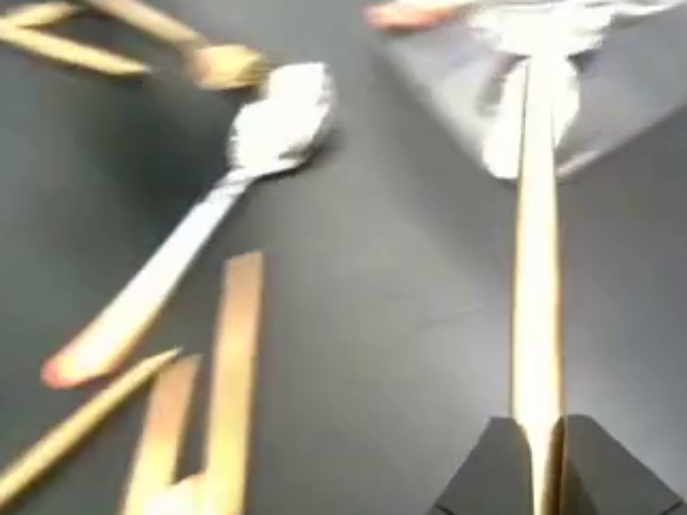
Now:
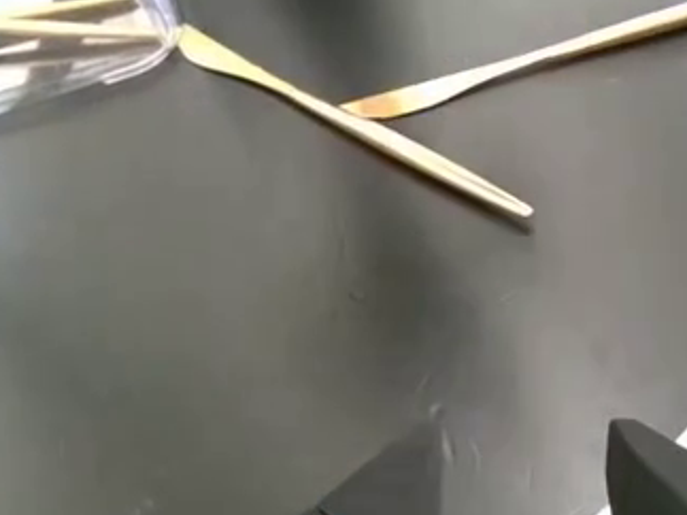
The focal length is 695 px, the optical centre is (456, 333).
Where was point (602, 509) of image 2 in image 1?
[193, 240]
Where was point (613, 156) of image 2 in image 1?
[200, 19]
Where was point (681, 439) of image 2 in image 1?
[240, 190]
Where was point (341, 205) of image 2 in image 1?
[7, 94]
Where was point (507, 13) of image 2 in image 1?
out of view
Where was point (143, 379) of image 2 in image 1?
out of view
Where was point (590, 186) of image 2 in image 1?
[183, 44]
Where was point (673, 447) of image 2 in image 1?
on the gripper
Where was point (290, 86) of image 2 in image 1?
out of view
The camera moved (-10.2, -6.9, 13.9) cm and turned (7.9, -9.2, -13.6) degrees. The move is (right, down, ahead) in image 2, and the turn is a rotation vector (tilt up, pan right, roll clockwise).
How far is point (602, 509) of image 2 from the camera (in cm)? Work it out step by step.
Match in image 1: (193, 240)
Lens distortion: small
Without the rotation = (193, 240) rotated by (-7.9, 9.2, 13.6) degrees = (332, 295)
Parallax in x = 332 - 602 = -270 px
Pixels from centre = 332 - 456 = -124 px
Depth = (focal length * move right - pixels from centre * move ahead) / parallax = (695 * (-10.2) - (-124) * 13.9) / (-270) = (-7089 - (-1723.6)) / (-270) = -5365.4 / (-270) = 19.9 cm
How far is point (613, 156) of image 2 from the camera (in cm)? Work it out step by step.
Match in image 1: (200, 19)
Lens distortion: small
Without the rotation = (200, 19) rotated by (-7.9, 9.2, 13.6) degrees = (392, 103)
Parallax in x = 392 - 613 = -221 px
Pixels from centre = 392 - 456 = -64 px
Depth = (focal length * move right - pixels from centre * move ahead) / parallax = (695 * (-10.2) - (-64) * 13.9) / (-221) = (-7089 - (-889.6)) / (-221) = -6199.4 / (-221) = 28.1 cm
